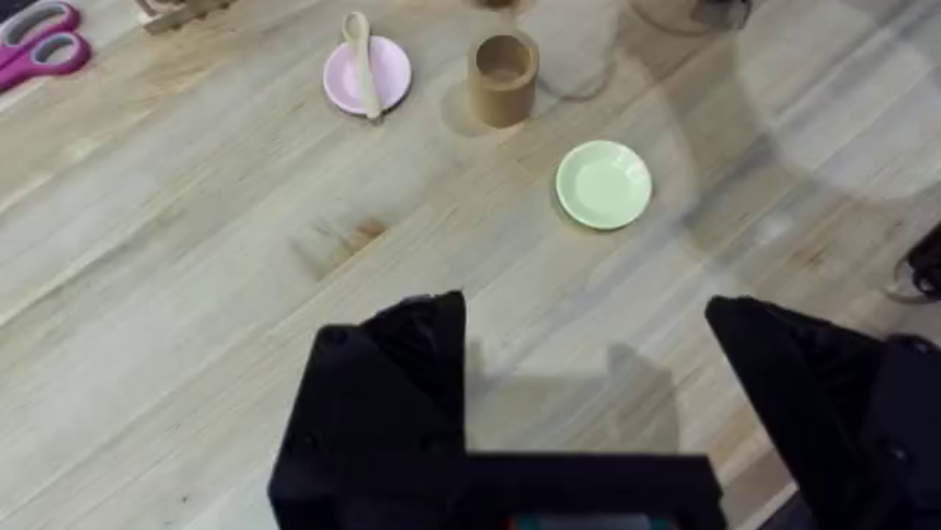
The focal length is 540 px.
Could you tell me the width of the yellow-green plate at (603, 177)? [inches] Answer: ~3.2 inches
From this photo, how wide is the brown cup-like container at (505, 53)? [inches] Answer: ~2.1 inches
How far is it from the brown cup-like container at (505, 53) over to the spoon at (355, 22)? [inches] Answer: ~6.2 inches
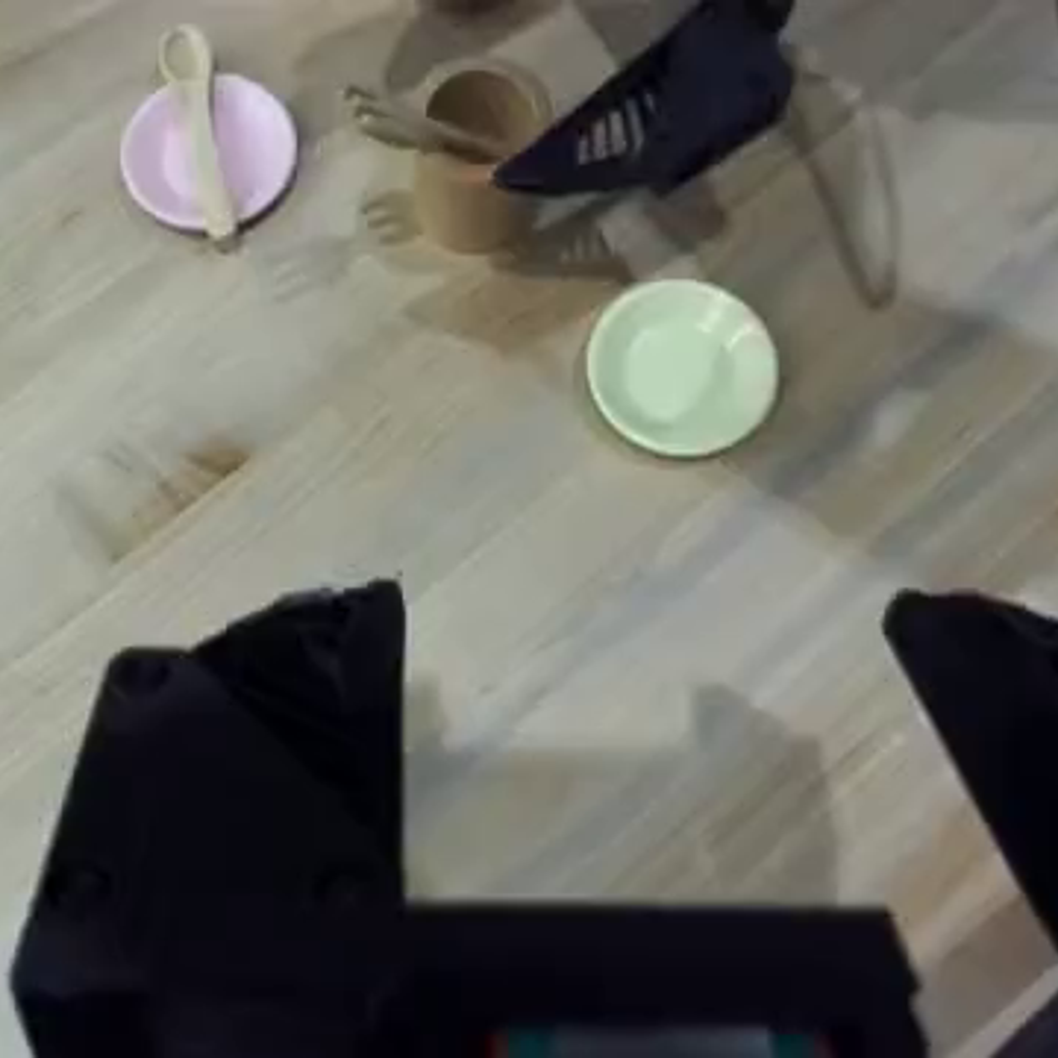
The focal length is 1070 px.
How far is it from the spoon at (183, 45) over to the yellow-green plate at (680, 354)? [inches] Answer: ~10.8 inches
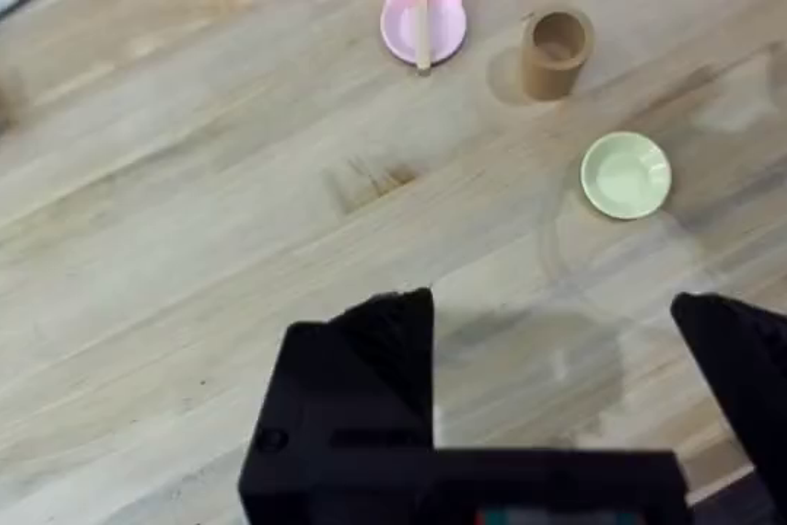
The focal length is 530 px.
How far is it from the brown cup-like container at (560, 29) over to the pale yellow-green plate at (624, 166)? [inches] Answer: ~5.2 inches
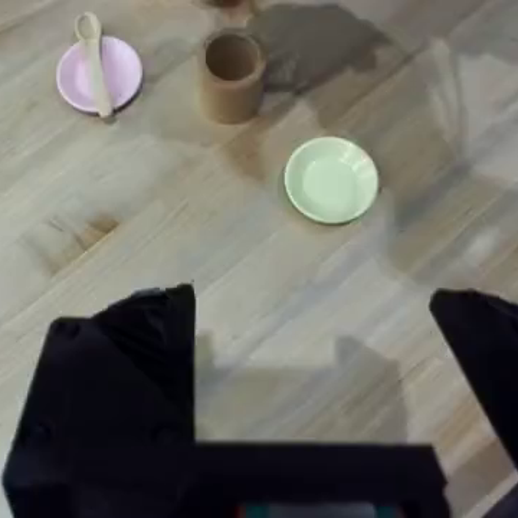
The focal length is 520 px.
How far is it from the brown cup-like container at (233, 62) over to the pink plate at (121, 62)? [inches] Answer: ~4.3 inches
